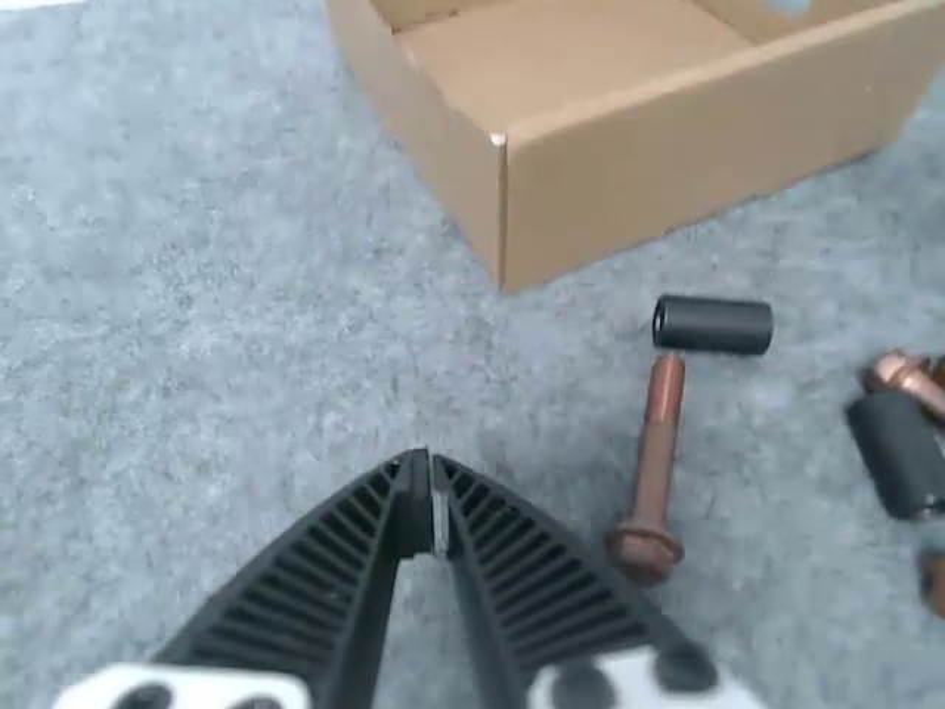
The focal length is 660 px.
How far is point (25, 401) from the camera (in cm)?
21.6
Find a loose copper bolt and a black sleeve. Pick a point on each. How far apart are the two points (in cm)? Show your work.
Loose copper bolt: pixel (653, 466), depth: about 19.0 cm
Black sleeve: pixel (712, 324), depth: about 21.2 cm
Gap across the image: about 4.8 cm
Depth gap = 21.2 - 19.0 = 2.2 cm
Distance = sqrt(gap across the image^2 + depth gap^2) = sqrt(4.8^2 + 2.2^2) = 5.3 cm
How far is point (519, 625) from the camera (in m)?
0.086
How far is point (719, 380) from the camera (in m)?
0.217
